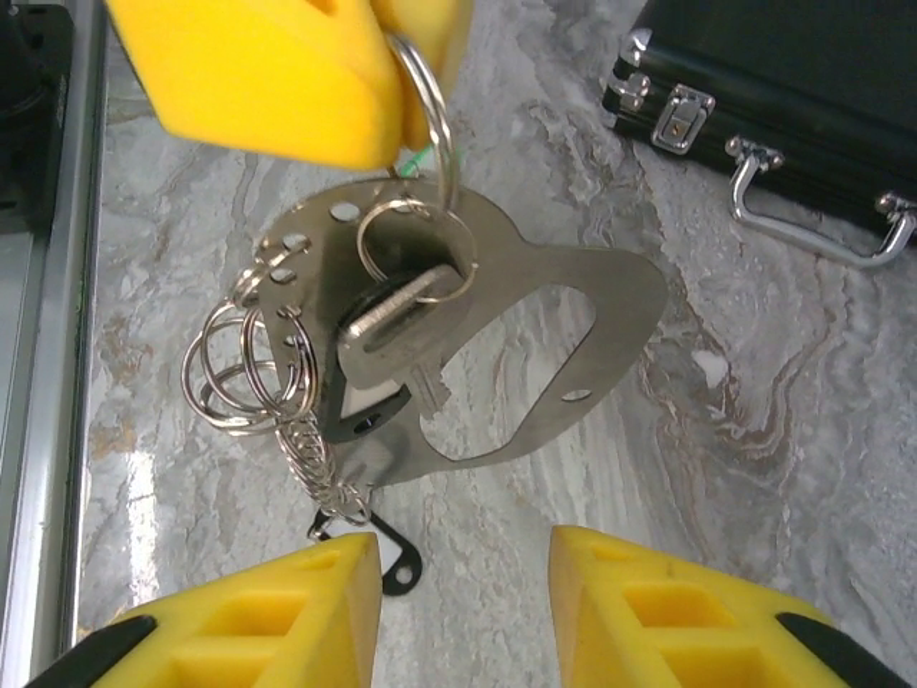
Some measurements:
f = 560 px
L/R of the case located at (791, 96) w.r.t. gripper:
Right
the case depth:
32.1 centimeters
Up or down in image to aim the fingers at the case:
Up
